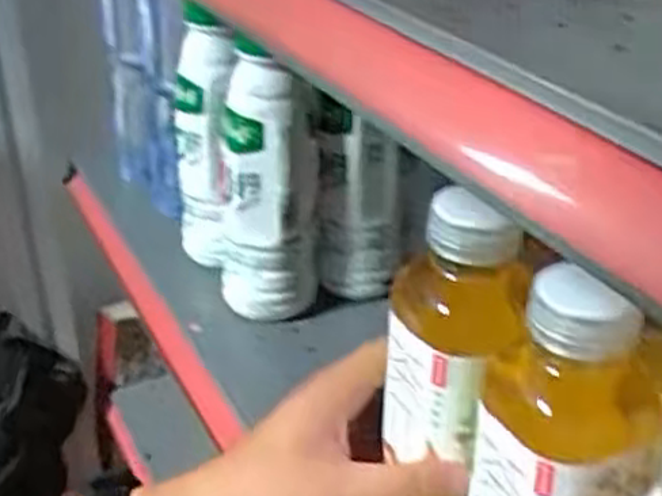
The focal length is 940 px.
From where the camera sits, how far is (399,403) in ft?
1.45

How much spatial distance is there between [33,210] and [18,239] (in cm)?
4.2

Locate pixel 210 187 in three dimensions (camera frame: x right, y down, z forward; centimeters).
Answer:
(-8.4, -4.2, 66.4)

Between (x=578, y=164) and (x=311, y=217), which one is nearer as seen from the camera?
(x=578, y=164)

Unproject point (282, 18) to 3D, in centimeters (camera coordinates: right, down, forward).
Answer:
(-1.8, -8.4, 34.4)

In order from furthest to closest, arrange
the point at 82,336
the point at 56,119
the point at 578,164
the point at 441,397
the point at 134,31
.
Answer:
the point at 82,336
the point at 56,119
the point at 134,31
the point at 441,397
the point at 578,164

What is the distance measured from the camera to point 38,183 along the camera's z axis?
100.0cm

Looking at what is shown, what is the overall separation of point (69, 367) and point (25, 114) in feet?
0.99

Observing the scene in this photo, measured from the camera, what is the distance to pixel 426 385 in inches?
16.43

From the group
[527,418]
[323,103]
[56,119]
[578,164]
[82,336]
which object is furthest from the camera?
[82,336]

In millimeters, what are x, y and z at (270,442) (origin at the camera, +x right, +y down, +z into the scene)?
(-29, 94, 454)

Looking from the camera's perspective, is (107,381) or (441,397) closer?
(441,397)

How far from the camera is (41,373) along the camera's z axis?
110.2 centimetres

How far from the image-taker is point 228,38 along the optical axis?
60.7 cm

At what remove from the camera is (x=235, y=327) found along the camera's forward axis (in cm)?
64.6

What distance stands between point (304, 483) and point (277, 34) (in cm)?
20.7

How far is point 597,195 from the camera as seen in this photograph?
0.21 m

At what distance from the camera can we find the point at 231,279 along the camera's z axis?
0.65m

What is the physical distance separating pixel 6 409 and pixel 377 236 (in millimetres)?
628

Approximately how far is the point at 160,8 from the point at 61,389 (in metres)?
0.58

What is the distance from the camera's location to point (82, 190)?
855 mm

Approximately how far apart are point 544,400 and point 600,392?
21mm

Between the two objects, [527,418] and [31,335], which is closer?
[527,418]
